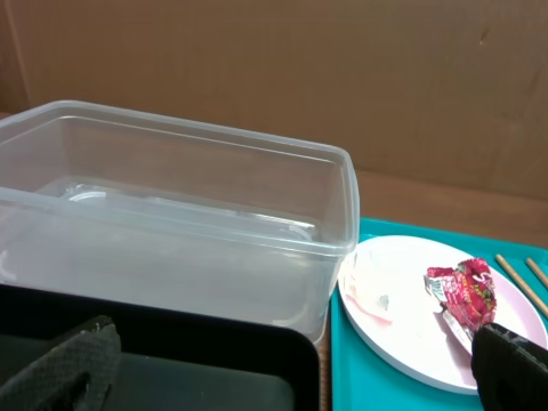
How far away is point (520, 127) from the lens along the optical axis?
54.8cm

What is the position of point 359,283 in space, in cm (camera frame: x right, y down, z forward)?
(8.1, 7.4, 34.7)

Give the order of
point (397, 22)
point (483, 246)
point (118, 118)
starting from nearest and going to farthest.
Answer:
1. point (118, 118)
2. point (483, 246)
3. point (397, 22)

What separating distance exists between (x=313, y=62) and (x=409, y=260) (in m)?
0.323

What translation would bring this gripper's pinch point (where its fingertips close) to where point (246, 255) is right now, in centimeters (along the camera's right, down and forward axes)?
(-2.4, -0.1, 15.8)

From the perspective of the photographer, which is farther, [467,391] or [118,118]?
[118,118]

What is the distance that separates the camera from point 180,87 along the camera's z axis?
0.593 m

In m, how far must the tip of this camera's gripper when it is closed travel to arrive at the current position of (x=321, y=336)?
0.214

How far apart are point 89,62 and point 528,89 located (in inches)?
26.30

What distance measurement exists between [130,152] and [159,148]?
3.3 cm

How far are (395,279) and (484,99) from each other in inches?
13.66

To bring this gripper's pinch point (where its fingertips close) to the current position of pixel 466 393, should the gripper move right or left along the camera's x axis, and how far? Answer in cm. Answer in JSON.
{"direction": "right", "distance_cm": 13.5}

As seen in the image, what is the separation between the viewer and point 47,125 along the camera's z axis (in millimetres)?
384

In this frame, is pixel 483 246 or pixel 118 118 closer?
pixel 118 118

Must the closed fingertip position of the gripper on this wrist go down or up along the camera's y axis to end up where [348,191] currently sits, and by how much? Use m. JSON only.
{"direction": "up", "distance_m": 0.046}

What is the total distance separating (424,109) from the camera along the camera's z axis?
55.3 cm

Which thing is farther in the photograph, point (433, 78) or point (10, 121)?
point (433, 78)

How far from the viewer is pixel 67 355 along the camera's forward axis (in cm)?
7.7

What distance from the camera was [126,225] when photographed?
0.809 feet

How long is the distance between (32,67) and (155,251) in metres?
0.528

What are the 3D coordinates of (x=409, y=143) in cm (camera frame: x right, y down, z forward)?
(21.8, -10.0, 58.4)

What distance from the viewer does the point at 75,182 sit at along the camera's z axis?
17.18 inches

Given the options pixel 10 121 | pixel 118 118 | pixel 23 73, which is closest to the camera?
pixel 10 121

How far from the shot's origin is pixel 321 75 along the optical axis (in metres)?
0.551

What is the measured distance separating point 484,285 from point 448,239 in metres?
0.114

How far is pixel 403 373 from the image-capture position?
27.9 cm

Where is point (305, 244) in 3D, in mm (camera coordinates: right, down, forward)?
(21, 25, 237)
